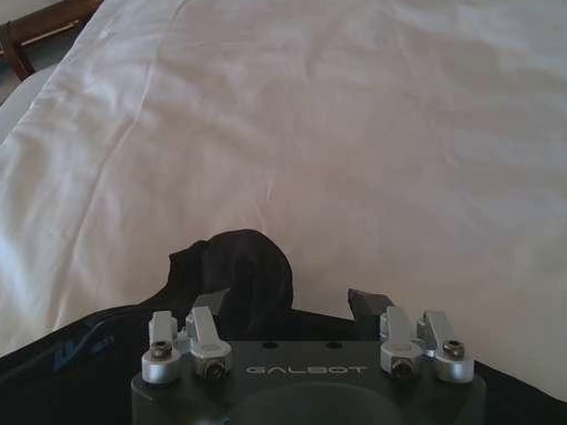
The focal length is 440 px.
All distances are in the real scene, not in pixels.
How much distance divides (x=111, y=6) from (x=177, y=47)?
0.46 meters

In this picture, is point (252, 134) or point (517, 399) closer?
point (517, 399)

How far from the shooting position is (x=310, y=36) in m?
0.52

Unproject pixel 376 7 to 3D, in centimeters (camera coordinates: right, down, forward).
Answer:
(11.0, -24.4, 51.5)

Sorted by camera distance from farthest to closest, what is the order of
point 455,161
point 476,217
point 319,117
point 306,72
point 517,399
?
1. point 306,72
2. point 319,117
3. point 455,161
4. point 476,217
5. point 517,399

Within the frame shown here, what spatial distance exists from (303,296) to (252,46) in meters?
0.38

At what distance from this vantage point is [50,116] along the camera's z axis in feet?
2.15

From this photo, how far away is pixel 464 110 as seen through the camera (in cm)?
36.1

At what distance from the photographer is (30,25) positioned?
1348mm

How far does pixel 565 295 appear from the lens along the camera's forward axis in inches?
9.73

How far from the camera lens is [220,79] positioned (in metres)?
0.52

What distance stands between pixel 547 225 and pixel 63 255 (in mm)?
379

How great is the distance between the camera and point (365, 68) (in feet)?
1.44

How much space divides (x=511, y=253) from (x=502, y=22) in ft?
0.85

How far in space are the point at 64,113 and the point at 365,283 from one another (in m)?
0.56

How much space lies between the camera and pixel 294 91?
0.46 metres

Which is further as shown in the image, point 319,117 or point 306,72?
point 306,72

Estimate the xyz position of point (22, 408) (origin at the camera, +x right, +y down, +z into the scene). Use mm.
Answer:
(-145, 109, 240)

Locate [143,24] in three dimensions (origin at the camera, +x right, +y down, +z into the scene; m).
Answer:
(-0.246, -0.333, 0.754)

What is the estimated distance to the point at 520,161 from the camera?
31.6 centimetres

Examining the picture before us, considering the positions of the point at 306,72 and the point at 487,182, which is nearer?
the point at 487,182

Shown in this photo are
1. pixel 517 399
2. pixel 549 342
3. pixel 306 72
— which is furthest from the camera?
pixel 306 72

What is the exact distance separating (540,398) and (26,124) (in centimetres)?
72.4
